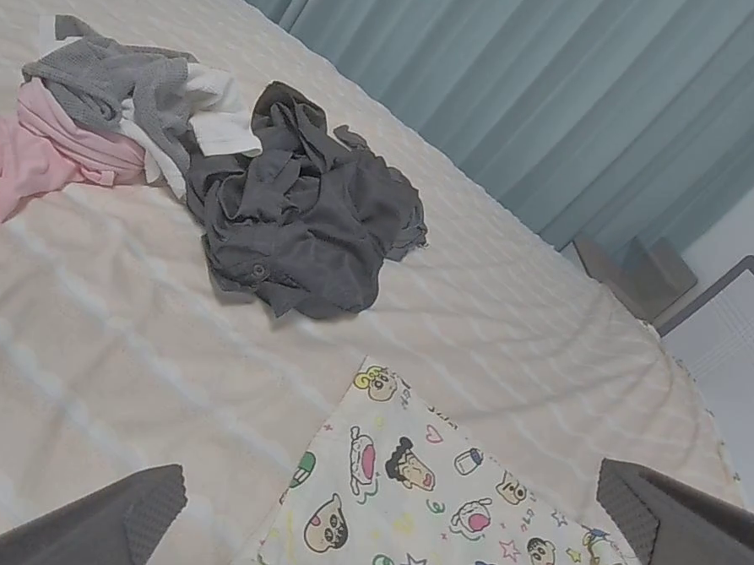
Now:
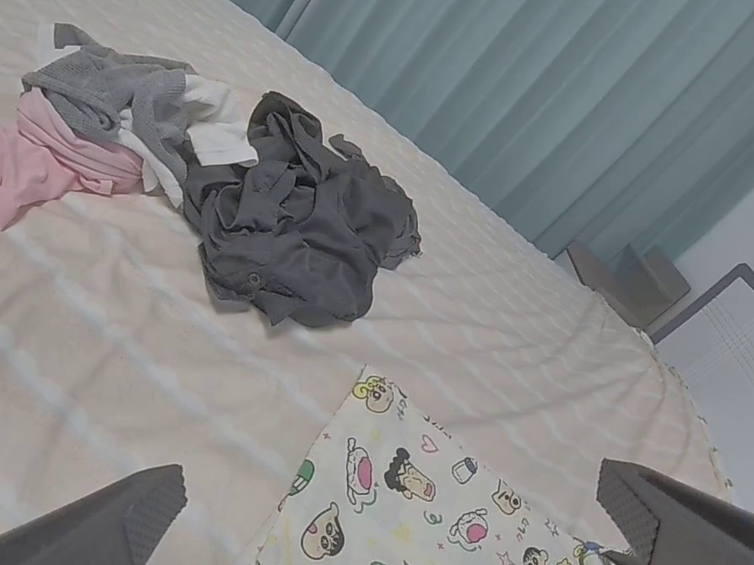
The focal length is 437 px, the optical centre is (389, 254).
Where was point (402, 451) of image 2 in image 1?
[405, 440]
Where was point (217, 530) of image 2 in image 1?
[220, 524]
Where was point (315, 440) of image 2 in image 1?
[317, 431]
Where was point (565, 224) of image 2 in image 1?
[570, 216]
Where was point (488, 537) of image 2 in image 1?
[491, 526]
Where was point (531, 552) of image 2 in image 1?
[535, 543]
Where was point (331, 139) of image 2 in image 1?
[335, 130]
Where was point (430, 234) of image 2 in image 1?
[436, 225]
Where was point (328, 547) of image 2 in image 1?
[332, 540]
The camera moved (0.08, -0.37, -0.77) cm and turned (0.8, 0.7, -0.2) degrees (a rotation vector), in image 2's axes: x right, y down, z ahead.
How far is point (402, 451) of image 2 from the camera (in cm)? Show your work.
In image 1: (405, 440)
Lens distortion: too large to triangulate
Estimated depth ≈ 42.1 cm
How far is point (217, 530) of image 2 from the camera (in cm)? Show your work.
In image 1: (220, 524)
Lens distortion: too large to triangulate
Estimated depth ≈ 26.8 cm
